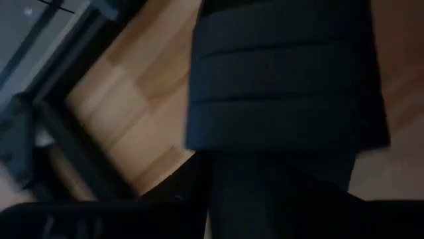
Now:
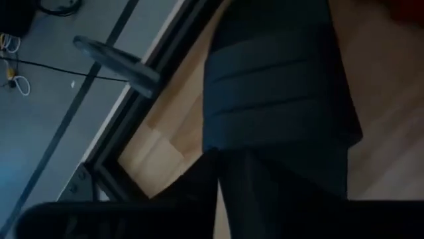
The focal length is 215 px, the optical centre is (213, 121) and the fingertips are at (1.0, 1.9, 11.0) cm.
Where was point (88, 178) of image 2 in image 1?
[22, 115]
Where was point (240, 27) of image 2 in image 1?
out of view
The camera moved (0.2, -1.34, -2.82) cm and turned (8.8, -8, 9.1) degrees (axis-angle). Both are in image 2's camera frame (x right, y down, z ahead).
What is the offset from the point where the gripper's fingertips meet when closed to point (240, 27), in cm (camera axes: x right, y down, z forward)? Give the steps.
Match in image 1: out of view, so can't triangulate
Estimated depth ≈ 14.6 cm
Right of the camera = (x - centre x) * depth / focal length = (240 - 213) * 14.6 / 215 = 1.8 cm
Down from the camera = (y - centre y) * depth / focal length = (27 - 121) * 14.6 / 215 = -6.4 cm
Offset = (right, down, depth) - fingertips = (1.8, -6.4, 14.6) - (1.0, 1.9, 11.0) = (0.8, -8.3, 3.6) cm
Between the fingers? no
